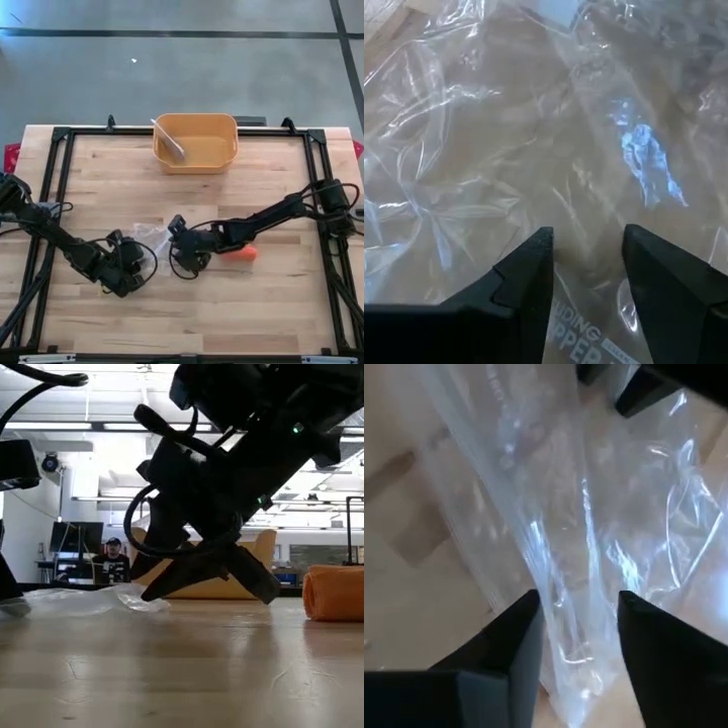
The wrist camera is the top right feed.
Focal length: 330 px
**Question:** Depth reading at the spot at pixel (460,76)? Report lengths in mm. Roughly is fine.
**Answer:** Somewhere near 137 millimeters.

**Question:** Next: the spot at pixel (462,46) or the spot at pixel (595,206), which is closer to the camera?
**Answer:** The spot at pixel (595,206) is nearer.

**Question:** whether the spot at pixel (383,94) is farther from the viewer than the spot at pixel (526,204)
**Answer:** yep

